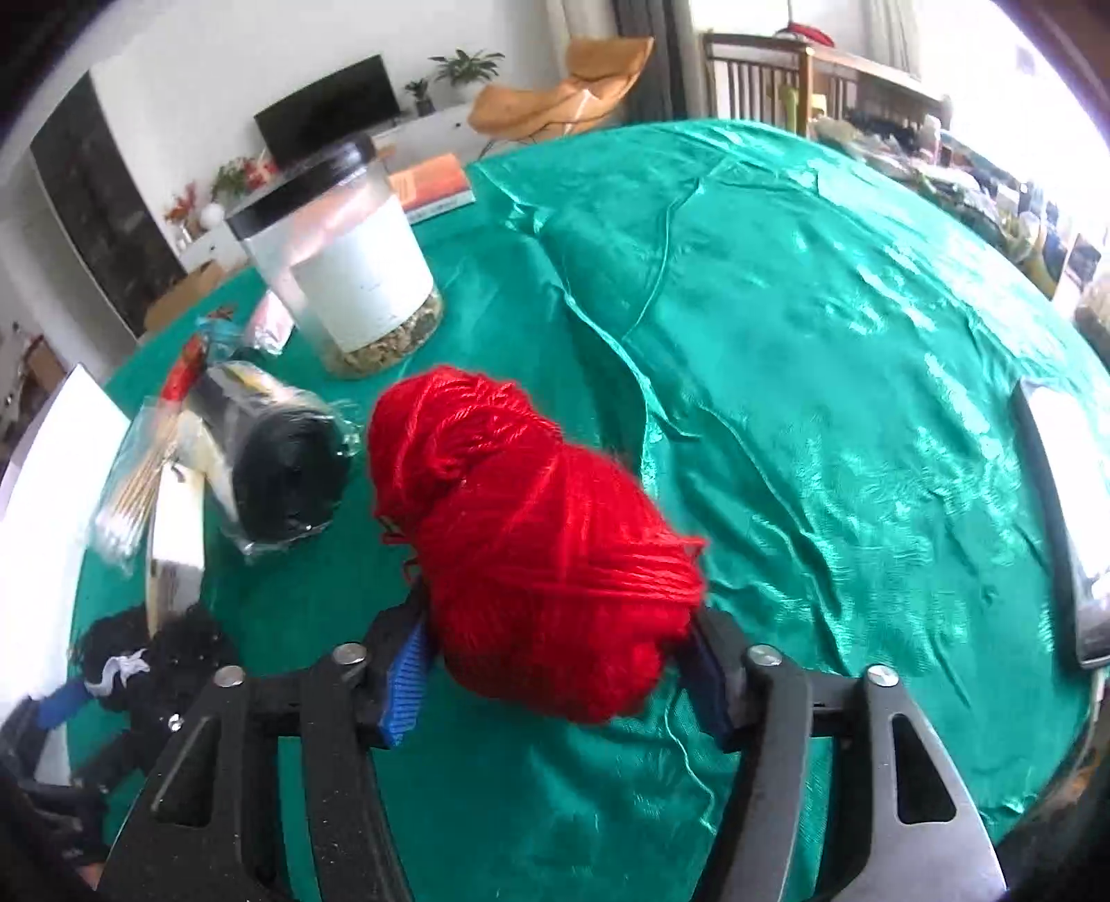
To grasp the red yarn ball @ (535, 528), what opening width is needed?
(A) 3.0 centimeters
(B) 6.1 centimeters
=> (B)
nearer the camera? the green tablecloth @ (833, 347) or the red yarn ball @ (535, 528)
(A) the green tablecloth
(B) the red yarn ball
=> (B)
